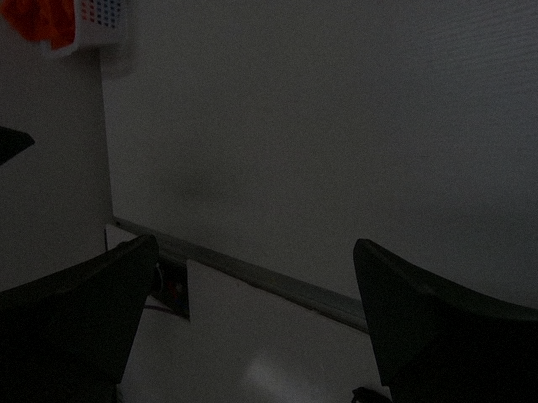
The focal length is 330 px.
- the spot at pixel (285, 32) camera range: 38.2cm.
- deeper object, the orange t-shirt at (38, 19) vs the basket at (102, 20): The orange t-shirt.
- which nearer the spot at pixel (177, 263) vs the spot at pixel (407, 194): The spot at pixel (407, 194).
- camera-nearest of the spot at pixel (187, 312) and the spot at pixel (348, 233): The spot at pixel (348, 233).
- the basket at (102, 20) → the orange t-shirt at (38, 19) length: 23.4cm.
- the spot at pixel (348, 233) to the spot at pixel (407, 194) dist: 7.8cm.
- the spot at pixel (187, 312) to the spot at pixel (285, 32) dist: 50.2cm.
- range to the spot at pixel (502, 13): 24.0cm.
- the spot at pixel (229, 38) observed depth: 44.9cm.
